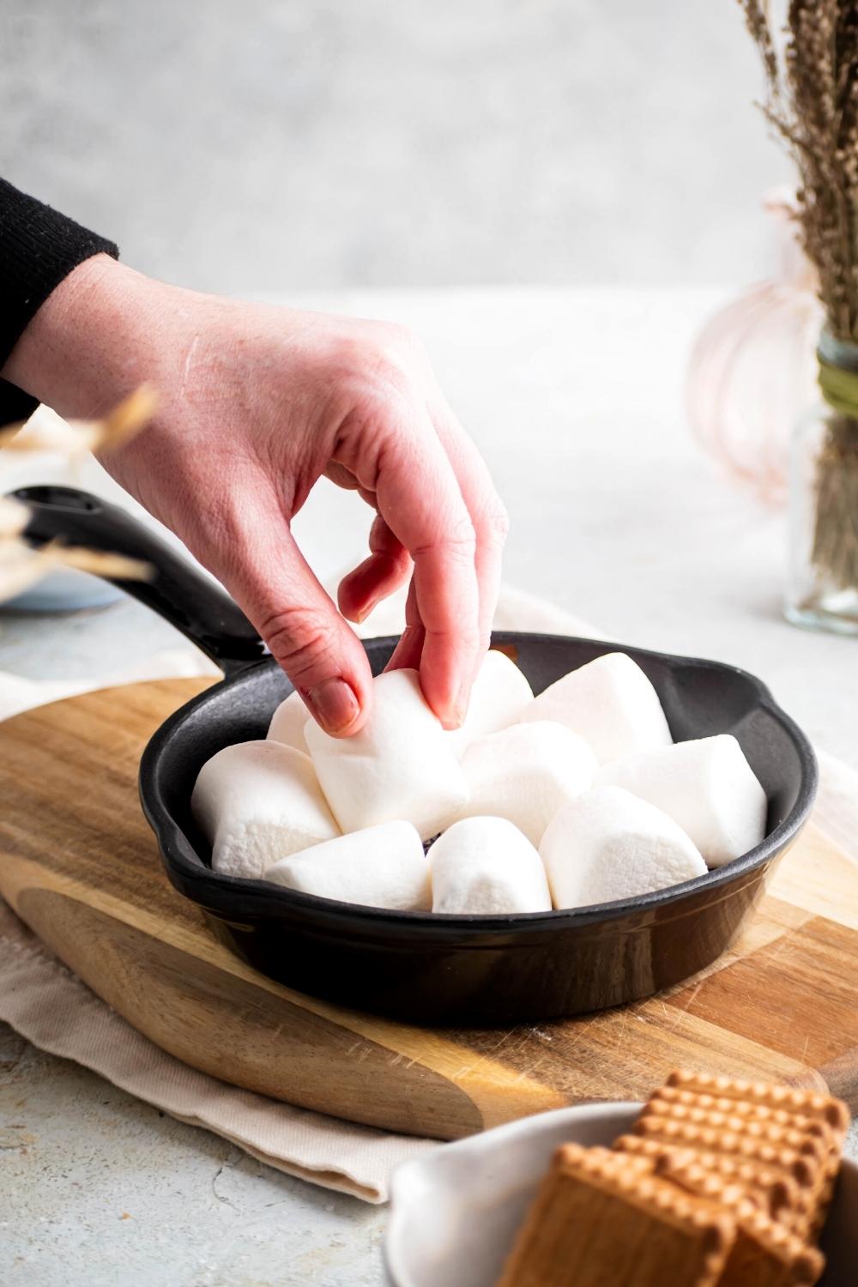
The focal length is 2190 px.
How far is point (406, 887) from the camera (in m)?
0.70
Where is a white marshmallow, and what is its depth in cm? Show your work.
Position in the image: (613, 849)
Endpoints: (539, 852), (695, 848)
Size in pixels = √((695 − 539)² + (852 − 848)²) = 156 px
True size ≈ 4.9 cm
Depth = focal length × true size ÷ size in pixels = 2190 × 4.9 ÷ 156 = 68.8 cm
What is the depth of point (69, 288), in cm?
72.5
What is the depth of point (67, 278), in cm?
72.7
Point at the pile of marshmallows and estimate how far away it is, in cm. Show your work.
Position in the image: (485, 795)
Endpoints: (192, 807), (759, 788)
Size in pixels = √((759 − 192)² + (807 − 788)²) = 567 px
True size ≈ 18.8 cm
Depth = focal length × true size ÷ size in pixels = 2190 × 18.8 ÷ 567 = 72.6 cm
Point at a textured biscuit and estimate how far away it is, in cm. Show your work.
Position in the image: (747, 1174)
Endpoints: (619, 1138), (817, 1202)
Size in pixels = √((817 − 619)² + (1202 − 1138)²) = 208 px
True size ≈ 4.8 cm
Depth = focal length × true size ÷ size in pixels = 2190 × 4.8 ÷ 208 = 50.5 cm
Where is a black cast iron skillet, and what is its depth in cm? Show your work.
Position in the image: (438, 944)
Endpoints: (27, 532), (734, 931)
Size in pixels = √((734 − 27)² + (931 − 532)²) = 812 px
True size ≈ 25.5 cm
Depth = focal length × true size ÷ size in pixels = 2190 × 25.5 ÷ 812 = 68.8 cm
